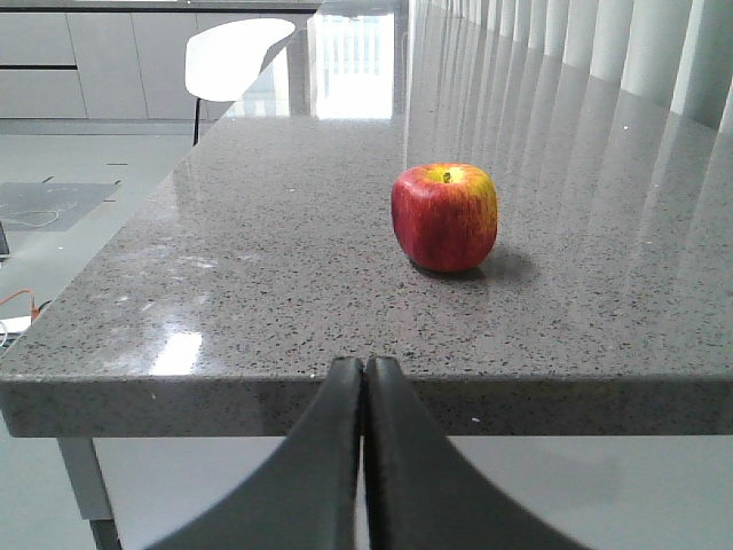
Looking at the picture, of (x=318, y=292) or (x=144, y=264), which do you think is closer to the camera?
(x=318, y=292)

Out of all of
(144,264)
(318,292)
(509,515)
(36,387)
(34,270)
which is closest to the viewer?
(509,515)

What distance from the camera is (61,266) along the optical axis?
2.203 meters

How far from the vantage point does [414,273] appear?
1.257 feet

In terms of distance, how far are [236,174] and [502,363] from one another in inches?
14.46

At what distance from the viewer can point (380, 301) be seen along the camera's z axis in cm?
34.9

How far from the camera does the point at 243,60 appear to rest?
290.2cm

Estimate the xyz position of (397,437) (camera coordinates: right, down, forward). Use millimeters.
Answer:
(5, 27, 85)

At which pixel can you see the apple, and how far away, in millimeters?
(446, 217), 352 millimeters

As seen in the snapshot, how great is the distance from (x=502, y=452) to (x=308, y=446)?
0.248 metres

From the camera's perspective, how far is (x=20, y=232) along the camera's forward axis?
8.169ft

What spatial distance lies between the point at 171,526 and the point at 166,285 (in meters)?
0.143

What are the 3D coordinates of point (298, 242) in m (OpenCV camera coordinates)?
(-0.051, -0.011, 0.426)

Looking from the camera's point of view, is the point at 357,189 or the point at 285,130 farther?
the point at 285,130

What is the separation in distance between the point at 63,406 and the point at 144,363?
0.044m

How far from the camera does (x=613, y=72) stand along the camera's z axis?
1065 millimetres

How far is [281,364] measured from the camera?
0.290 metres

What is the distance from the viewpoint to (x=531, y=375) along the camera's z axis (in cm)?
28.7
